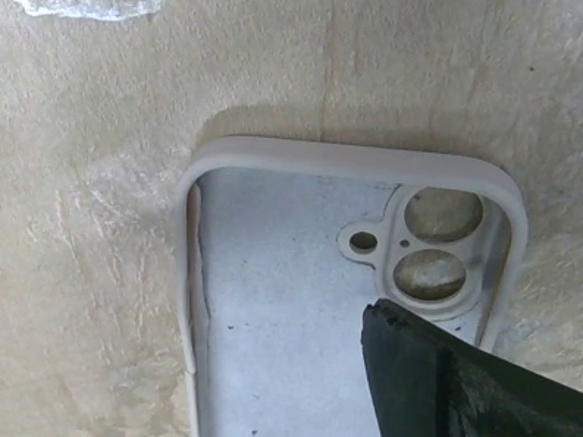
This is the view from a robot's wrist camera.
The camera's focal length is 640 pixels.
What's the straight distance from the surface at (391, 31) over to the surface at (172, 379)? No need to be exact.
13 centimeters
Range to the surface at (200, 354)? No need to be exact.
19 centimeters
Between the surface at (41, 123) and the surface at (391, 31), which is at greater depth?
the surface at (41, 123)
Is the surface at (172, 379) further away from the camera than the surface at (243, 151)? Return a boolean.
true
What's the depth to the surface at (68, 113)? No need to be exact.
15 centimeters
